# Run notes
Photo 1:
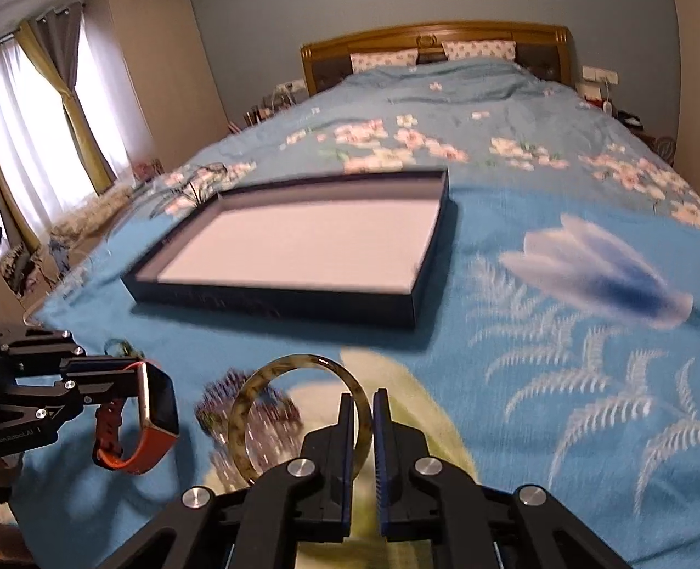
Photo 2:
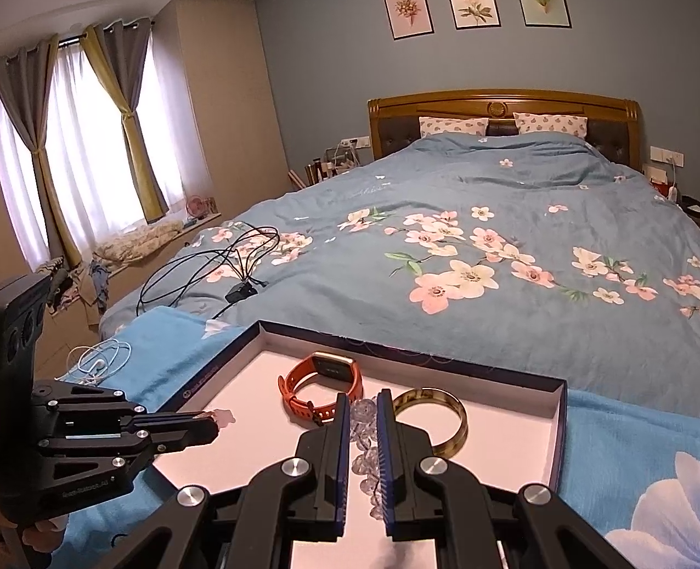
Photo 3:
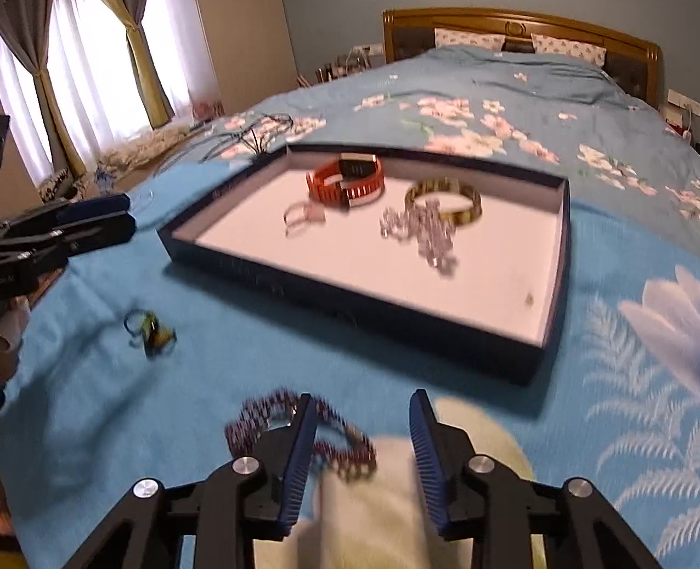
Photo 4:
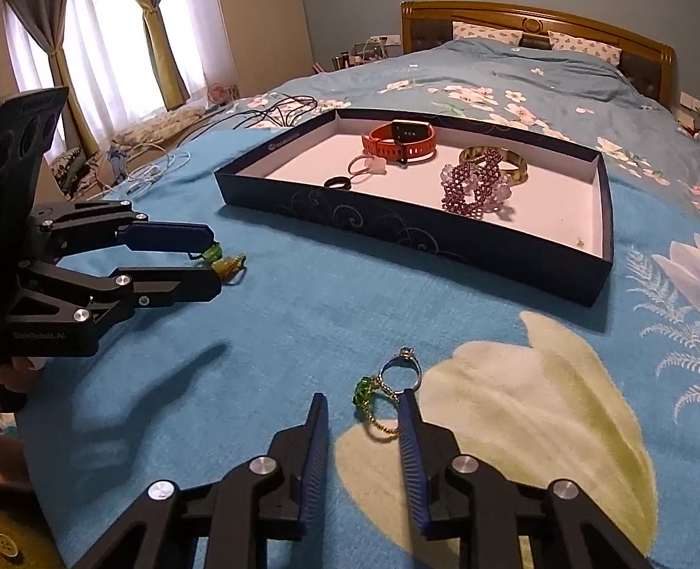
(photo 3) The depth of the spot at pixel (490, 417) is 0.131 m.
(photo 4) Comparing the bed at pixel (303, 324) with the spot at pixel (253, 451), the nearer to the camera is the spot at pixel (253, 451).
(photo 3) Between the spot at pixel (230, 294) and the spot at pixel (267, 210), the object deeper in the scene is the spot at pixel (267, 210).
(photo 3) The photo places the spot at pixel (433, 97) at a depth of 0.726 m.
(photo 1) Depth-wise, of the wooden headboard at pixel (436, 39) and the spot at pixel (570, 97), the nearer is the spot at pixel (570, 97).
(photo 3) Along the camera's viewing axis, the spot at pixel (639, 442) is 0.100 m out.
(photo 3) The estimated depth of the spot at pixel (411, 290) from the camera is 0.197 m.
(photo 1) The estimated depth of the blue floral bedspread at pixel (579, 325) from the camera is 0.167 m.
